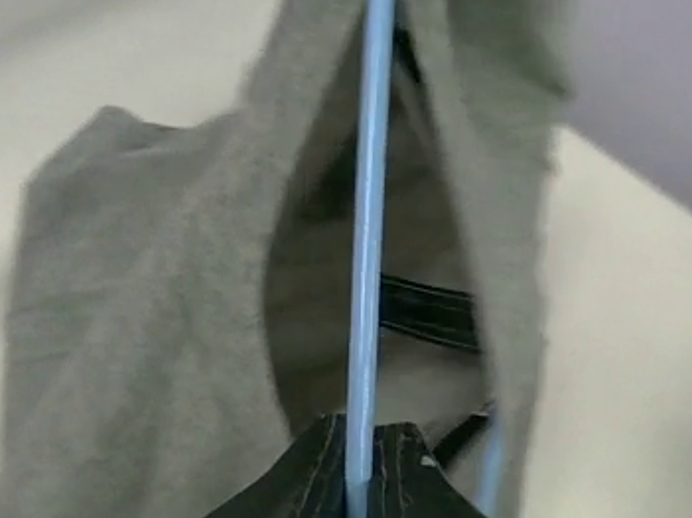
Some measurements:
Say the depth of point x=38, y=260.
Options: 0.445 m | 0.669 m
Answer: 0.445 m
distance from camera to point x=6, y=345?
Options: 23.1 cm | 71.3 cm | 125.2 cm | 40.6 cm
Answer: 40.6 cm
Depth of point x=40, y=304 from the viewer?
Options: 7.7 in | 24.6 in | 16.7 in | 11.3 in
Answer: 16.7 in
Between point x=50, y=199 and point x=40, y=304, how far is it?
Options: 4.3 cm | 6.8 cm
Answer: 6.8 cm
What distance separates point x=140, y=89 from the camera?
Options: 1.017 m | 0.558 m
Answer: 0.558 m
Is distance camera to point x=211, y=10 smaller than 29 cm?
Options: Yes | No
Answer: No
